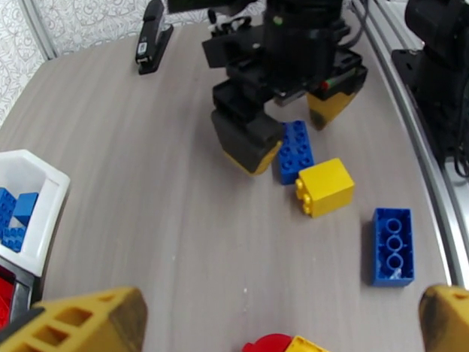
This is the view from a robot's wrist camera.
Input: Which side edge of the image, right or left, would the yellow brick at pixel (x=325, y=187) reach first if pushed sideways along the shortest route out?
Output: right
Input: After a vertical flip (top swapped with bottom), which half of the image would the yellow brick at pixel (x=325, y=187) be in, left or right?
Output: right
